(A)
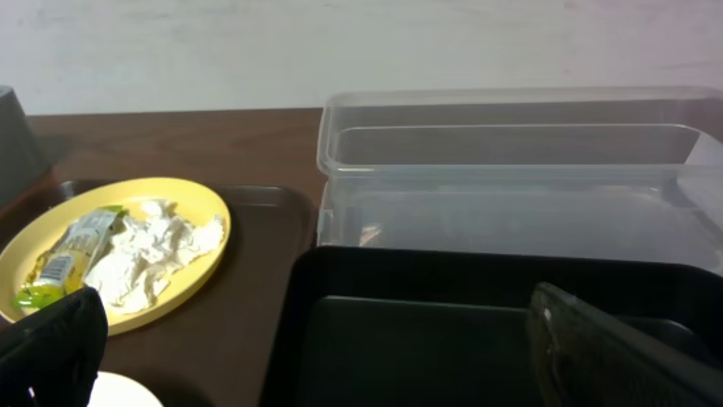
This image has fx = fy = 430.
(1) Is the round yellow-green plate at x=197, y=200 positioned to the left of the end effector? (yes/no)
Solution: yes
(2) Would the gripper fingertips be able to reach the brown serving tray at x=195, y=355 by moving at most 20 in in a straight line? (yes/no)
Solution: yes
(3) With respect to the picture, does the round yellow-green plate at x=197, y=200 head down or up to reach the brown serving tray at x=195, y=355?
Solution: down
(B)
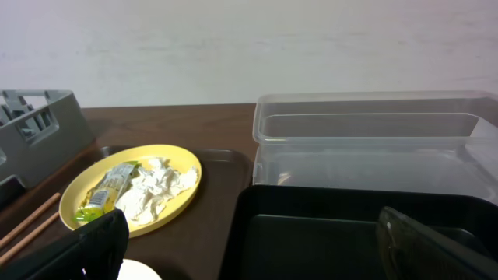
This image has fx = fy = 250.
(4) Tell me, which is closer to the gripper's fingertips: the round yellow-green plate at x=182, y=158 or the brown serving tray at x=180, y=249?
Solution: the brown serving tray
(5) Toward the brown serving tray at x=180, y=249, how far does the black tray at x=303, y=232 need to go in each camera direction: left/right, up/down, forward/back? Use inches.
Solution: 5.4 in to the left / 0.6 in down / 0.4 in back
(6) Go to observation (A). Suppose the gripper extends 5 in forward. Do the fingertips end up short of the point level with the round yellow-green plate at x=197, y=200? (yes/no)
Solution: yes
